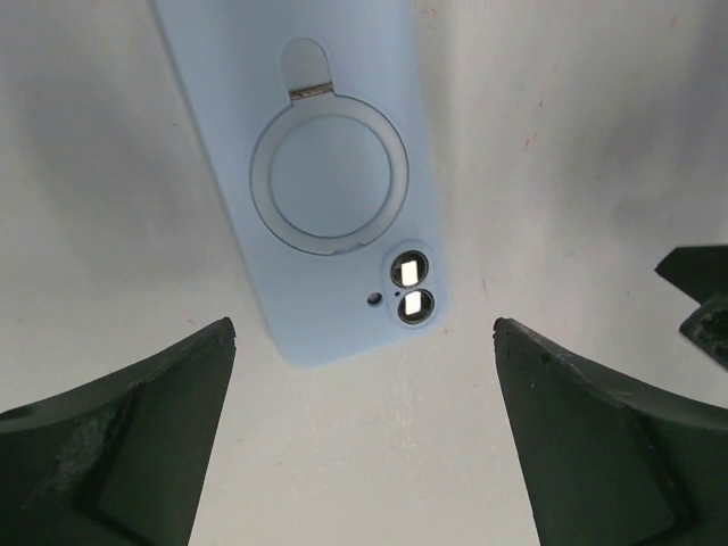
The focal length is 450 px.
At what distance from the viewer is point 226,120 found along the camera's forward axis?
151 millimetres

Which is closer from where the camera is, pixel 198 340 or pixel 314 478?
pixel 198 340

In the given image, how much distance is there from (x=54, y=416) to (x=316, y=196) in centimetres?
11.4

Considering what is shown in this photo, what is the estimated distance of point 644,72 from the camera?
0.605 feet

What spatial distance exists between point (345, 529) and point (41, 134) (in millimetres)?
235

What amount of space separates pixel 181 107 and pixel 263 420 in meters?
0.136

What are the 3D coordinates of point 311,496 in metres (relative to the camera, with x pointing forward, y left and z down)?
(0.231, 0.030, 0.115)

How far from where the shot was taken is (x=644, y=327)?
0.247 m

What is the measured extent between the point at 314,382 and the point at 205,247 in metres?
0.079

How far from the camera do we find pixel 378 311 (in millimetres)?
197

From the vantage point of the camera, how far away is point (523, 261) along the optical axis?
20.7cm

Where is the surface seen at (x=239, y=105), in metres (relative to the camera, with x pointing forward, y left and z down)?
(0.150, 0.044, -0.058)

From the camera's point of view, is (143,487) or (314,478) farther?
(314,478)

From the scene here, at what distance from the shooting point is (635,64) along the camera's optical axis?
0.182 meters

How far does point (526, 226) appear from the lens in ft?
0.655

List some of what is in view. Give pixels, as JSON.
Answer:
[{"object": "round ring", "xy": [331, 175]}]

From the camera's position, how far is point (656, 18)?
177 millimetres

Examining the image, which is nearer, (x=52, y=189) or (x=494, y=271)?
(x=52, y=189)
